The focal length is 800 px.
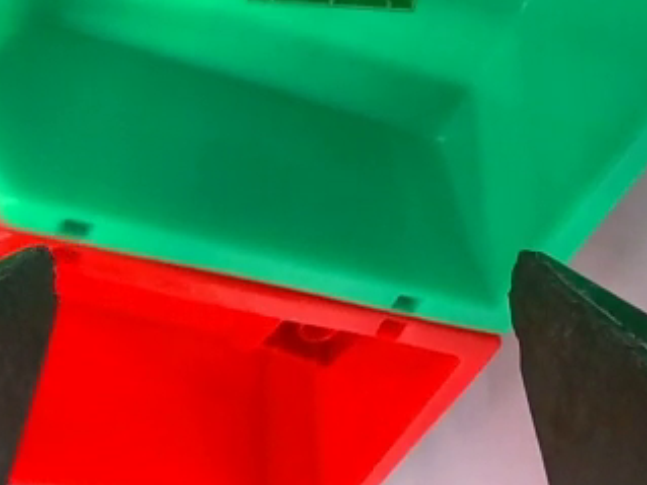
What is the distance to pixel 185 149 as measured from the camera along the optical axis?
0.218 m

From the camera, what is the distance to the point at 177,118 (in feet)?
0.738

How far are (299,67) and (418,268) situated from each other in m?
0.077

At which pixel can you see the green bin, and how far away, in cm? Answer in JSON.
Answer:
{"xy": [151, 130], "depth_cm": 21.7}

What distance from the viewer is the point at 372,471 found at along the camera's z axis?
0.279 meters

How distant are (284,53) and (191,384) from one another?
0.135 meters

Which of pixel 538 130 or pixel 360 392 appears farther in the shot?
pixel 360 392

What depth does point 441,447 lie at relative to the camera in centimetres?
40.3

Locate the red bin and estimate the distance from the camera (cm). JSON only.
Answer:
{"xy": [191, 414], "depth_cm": 30.3}

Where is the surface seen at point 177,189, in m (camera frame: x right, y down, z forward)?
(-0.038, -0.014, 0.206)

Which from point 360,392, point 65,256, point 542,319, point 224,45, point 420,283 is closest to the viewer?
point 542,319

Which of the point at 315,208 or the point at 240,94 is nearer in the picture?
the point at 315,208

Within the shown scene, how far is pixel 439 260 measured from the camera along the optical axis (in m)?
0.227

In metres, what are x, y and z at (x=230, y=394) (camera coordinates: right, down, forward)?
(-0.036, 0.058, 0.312)

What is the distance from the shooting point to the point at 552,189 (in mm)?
210

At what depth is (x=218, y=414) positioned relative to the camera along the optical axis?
0.307 m

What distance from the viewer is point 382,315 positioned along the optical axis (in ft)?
0.726

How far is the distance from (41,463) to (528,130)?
0.192 m

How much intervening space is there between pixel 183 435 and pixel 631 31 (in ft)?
0.671
